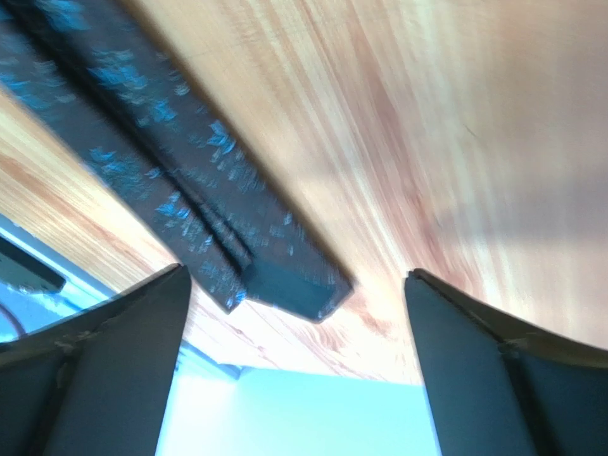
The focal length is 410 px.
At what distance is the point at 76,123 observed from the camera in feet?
0.463

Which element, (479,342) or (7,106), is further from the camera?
(7,106)

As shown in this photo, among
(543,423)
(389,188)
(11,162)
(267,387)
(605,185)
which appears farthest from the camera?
(267,387)

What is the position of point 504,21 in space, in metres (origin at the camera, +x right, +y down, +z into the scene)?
(0.043, -0.045, 0.088)

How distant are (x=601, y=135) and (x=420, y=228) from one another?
2.51 inches

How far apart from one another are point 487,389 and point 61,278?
1.080 feet

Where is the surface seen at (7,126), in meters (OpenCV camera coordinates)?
(-0.130, -0.044, 0.175)

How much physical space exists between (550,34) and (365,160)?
60 mm

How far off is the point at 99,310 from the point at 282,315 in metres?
0.174

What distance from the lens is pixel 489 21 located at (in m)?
0.089

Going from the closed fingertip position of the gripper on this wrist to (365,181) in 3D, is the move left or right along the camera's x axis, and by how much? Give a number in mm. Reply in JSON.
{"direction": "right", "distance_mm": 24}

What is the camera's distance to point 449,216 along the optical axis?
0.471 ft

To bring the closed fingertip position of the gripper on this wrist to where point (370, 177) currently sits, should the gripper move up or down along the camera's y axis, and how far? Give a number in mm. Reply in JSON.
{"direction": "up", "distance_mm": 34}

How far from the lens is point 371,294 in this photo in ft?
0.681

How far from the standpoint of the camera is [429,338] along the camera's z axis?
120 millimetres

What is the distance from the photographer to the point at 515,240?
144 mm

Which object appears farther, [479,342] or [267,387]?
[267,387]

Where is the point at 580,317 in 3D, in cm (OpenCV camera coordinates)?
(11.6, 3.8, 17.2)

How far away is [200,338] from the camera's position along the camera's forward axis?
0.366 metres

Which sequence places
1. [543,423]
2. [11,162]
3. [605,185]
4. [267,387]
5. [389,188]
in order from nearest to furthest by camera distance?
[543,423] < [605,185] < [389,188] < [11,162] < [267,387]

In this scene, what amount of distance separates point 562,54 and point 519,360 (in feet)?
0.221

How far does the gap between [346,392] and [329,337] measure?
142 millimetres

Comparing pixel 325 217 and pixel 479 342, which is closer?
pixel 479 342

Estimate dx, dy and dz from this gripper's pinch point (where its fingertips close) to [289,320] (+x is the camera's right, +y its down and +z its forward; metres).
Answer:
(-0.007, 0.043, 0.117)

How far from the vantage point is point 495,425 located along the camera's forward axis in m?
0.080

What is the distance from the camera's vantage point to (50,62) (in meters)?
0.128

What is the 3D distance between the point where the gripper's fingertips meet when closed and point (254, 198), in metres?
0.035
